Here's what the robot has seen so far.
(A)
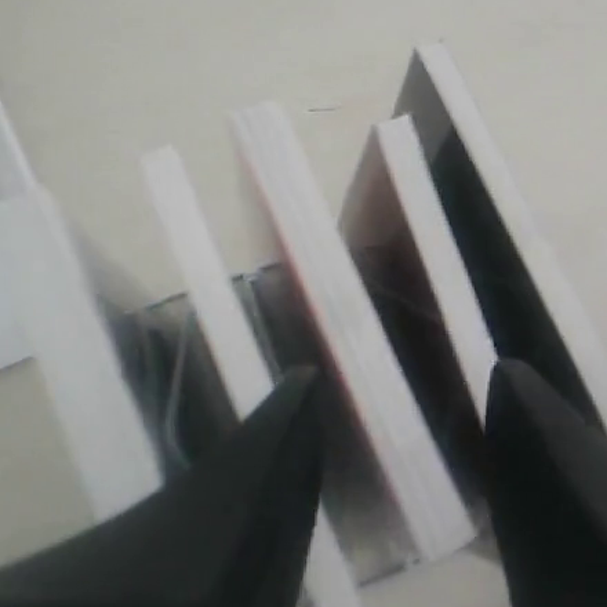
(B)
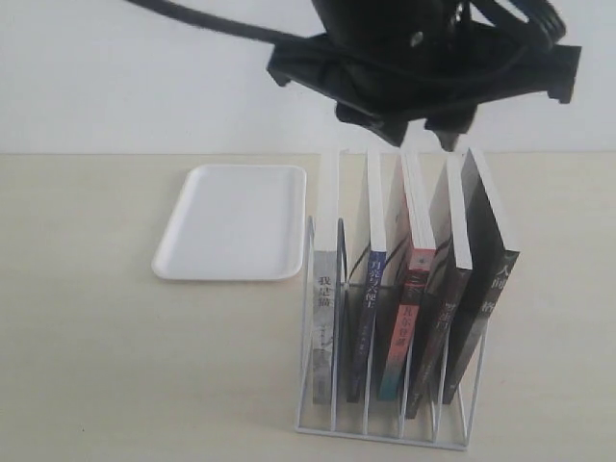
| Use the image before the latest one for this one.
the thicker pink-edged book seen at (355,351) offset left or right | 16 mm left. |
